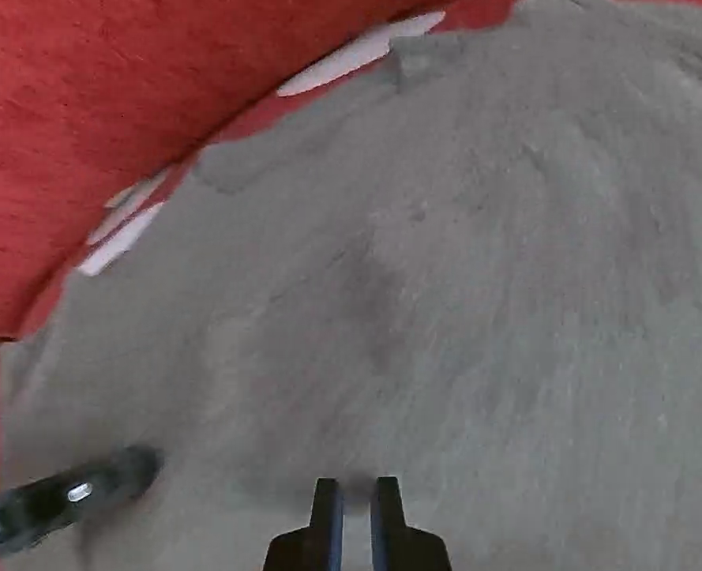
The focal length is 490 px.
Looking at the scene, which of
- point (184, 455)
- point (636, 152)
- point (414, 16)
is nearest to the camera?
point (636, 152)

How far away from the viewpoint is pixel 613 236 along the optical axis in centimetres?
13.6

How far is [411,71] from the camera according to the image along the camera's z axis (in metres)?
0.20

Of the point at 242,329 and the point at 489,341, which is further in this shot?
the point at 242,329

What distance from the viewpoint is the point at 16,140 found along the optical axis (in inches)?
7.85

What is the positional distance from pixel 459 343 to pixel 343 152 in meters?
0.10

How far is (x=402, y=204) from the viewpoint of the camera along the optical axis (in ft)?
0.58

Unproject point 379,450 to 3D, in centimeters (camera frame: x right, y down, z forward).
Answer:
(0.9, 5.1, 14.3)

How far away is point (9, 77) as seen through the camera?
0.552ft

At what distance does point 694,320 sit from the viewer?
116mm

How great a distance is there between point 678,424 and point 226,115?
0.26 m

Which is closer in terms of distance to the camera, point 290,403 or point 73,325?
point 290,403

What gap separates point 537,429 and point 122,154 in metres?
0.24

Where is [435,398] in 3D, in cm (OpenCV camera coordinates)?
(2.6, 3.4, 14.2)

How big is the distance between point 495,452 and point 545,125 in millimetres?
115

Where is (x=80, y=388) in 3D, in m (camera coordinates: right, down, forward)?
(-0.152, 0.052, 0.239)

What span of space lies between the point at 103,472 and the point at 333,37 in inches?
8.88

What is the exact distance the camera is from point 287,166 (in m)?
0.22

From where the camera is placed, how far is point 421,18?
0.739 ft

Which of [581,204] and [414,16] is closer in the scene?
[581,204]

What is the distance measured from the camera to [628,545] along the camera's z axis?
0.331ft

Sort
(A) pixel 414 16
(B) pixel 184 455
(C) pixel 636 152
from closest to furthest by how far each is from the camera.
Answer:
1. (C) pixel 636 152
2. (B) pixel 184 455
3. (A) pixel 414 16

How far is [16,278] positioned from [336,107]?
277mm
